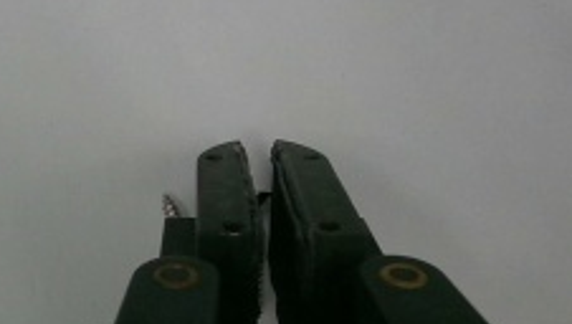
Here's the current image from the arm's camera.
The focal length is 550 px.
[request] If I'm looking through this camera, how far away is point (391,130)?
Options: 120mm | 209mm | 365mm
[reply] 120mm
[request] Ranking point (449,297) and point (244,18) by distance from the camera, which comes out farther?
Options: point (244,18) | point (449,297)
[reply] point (244,18)
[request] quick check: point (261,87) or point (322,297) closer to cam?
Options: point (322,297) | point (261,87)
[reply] point (322,297)
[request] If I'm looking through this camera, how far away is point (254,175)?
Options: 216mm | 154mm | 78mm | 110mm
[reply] 110mm
